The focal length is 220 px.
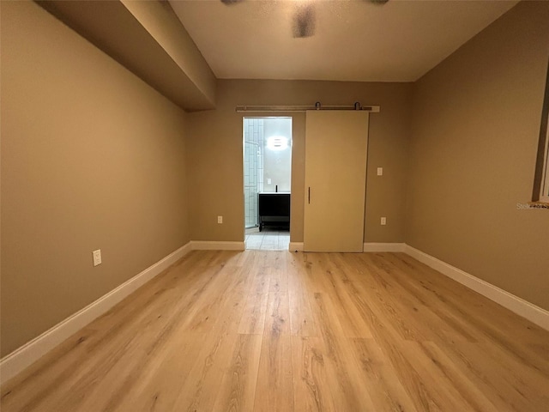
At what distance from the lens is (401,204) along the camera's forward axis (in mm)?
3227

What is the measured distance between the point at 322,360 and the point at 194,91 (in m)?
2.73

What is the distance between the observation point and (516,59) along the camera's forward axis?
1709mm

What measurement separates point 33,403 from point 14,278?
59cm

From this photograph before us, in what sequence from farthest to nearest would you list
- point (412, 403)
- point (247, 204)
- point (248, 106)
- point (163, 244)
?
point (247, 204), point (248, 106), point (163, 244), point (412, 403)

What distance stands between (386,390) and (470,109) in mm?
2544

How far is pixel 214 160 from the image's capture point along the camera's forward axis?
319 centimetres

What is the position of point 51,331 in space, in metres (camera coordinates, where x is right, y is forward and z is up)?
(-1.33, 1.29, -0.75)

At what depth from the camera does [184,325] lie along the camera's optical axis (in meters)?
1.53

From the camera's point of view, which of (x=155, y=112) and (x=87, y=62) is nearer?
(x=87, y=62)

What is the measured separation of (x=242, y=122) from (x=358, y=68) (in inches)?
65.5

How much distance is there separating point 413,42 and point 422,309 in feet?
8.38

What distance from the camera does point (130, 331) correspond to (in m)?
1.46

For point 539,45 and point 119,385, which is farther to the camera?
point 539,45

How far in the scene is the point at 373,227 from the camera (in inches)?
128

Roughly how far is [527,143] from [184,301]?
3.00 m

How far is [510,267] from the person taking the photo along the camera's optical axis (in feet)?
5.76

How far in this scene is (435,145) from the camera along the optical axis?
8.60ft

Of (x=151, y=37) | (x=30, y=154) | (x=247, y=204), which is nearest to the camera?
(x=30, y=154)

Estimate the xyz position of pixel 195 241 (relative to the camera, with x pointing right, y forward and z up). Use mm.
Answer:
(-1208, 3297, -542)

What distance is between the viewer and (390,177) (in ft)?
10.5

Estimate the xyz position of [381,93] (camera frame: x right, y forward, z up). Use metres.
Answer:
(1.52, 3.08, 1.61)

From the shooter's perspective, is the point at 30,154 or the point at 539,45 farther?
the point at 539,45
